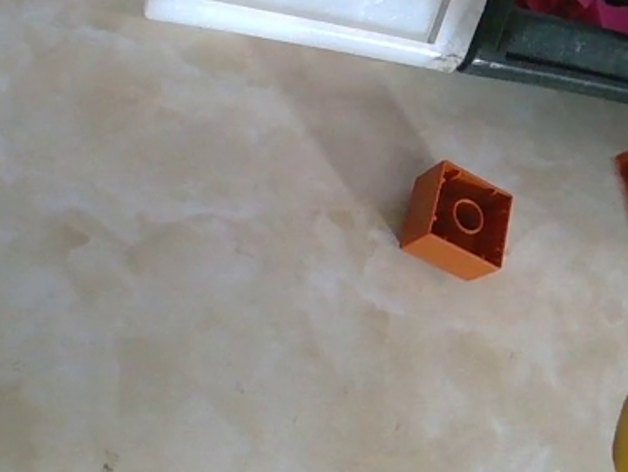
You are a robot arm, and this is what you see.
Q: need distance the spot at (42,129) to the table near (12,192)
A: ~2.4 cm
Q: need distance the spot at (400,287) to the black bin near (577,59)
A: ~12.2 cm
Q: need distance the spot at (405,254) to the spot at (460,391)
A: ~5.2 cm
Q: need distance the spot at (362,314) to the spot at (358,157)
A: ~6.1 cm
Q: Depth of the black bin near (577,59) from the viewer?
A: 27.0 cm, roughly.
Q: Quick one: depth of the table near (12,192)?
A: Around 19.6 cm.
